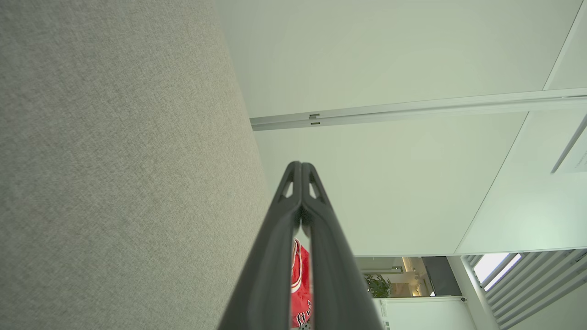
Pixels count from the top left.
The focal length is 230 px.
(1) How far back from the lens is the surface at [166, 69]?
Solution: 20.6 centimeters
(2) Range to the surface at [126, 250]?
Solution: 16.3 centimeters
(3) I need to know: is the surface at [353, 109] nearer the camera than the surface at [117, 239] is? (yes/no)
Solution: No
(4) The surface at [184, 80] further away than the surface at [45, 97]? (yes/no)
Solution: Yes
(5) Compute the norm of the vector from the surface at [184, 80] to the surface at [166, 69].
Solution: 2.6 centimeters
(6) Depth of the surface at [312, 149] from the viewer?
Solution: 85.9 centimeters
